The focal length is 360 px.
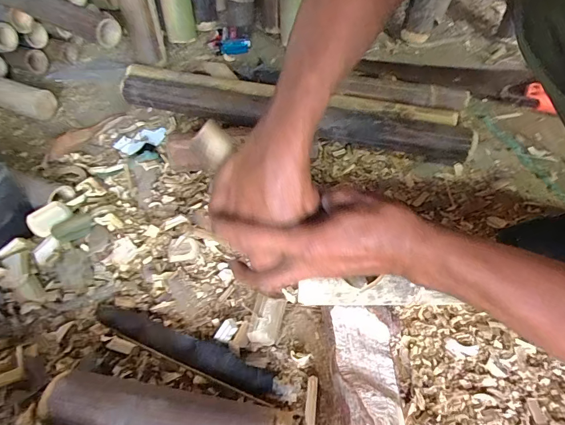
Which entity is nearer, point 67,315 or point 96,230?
point 67,315

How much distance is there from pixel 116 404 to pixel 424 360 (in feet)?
1.167

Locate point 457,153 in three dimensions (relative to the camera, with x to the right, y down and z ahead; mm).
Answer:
(294, -99, 604)

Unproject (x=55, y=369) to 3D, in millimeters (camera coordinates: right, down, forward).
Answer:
(-282, 195, 449)

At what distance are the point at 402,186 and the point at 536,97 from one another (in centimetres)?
34.2

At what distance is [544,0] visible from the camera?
0.607ft

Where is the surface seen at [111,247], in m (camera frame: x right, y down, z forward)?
(-0.262, 0.053, 0.552)

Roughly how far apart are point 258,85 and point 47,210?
0.428 m

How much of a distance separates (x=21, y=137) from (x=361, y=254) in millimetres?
740

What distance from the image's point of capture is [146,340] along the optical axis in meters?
0.468

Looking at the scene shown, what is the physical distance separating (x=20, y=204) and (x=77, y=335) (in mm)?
227

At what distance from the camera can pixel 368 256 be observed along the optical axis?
0.290 meters

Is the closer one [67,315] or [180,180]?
[67,315]

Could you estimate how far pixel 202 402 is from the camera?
1.247 feet

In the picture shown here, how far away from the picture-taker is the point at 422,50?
0.822m

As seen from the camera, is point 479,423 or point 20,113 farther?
point 20,113

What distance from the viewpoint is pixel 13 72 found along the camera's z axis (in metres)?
0.813

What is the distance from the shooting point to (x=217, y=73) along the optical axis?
2.449 feet

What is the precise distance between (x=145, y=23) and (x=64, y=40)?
23.0 cm

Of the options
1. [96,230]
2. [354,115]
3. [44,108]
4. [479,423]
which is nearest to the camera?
[479,423]

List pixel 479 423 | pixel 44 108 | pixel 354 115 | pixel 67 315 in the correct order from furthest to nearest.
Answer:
pixel 44 108 → pixel 354 115 → pixel 67 315 → pixel 479 423

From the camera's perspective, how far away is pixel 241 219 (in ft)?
1.008

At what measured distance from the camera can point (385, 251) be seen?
0.932 ft
